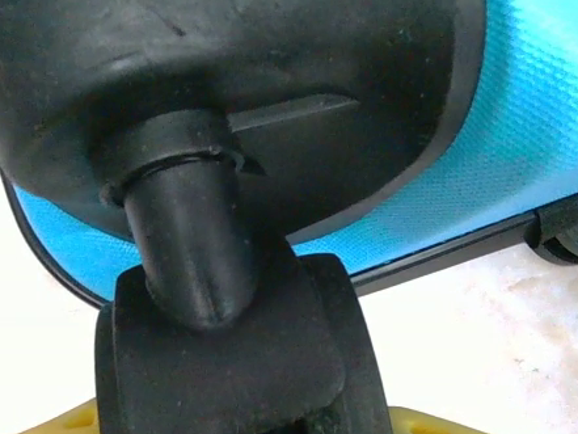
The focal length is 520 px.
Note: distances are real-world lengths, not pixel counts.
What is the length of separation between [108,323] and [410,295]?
0.754ft

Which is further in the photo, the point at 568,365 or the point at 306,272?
the point at 568,365

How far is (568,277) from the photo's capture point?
0.313 metres

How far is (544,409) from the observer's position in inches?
11.34

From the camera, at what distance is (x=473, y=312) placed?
29.2 centimetres

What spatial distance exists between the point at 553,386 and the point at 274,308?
0.925ft

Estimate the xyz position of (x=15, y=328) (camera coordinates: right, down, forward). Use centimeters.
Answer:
(-12.9, 5.2, 23.2)

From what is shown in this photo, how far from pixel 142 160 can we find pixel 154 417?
0.032m

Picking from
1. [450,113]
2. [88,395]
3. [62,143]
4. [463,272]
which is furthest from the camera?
[463,272]

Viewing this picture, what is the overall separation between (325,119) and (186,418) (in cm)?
4.4

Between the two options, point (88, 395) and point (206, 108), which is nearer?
point (206, 108)

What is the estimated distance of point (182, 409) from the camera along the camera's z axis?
0.063 m

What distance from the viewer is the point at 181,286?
0.214 feet

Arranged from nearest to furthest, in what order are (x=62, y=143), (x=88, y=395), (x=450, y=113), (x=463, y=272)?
(x=62, y=143) → (x=450, y=113) → (x=88, y=395) → (x=463, y=272)

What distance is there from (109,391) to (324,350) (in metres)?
0.031

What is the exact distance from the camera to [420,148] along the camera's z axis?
0.084m

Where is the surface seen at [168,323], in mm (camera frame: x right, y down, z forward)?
(-16, 14, 68)

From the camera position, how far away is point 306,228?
0.325ft

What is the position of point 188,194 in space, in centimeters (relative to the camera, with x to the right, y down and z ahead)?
(-1.3, -0.3, 6.4)

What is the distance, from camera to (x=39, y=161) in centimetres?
6.1

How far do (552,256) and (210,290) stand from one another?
29.0cm

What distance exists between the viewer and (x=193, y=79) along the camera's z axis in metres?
0.059
